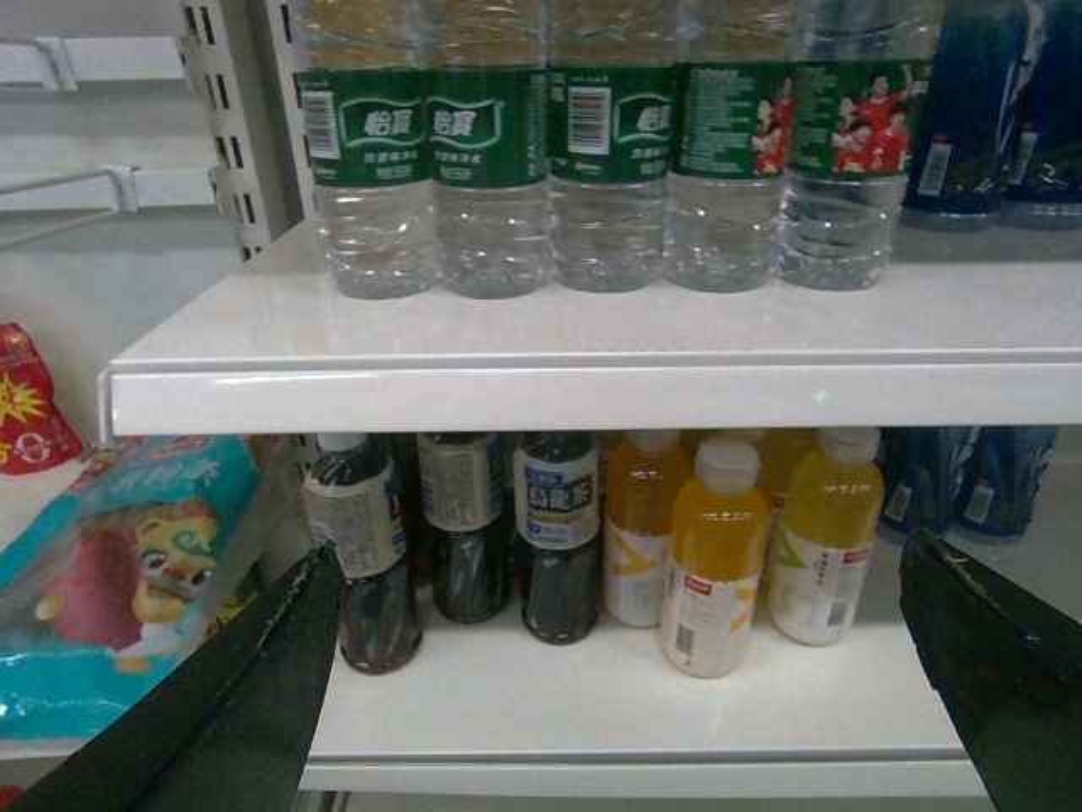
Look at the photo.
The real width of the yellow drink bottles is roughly 6.3 cm.
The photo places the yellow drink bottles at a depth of 45.2 cm.
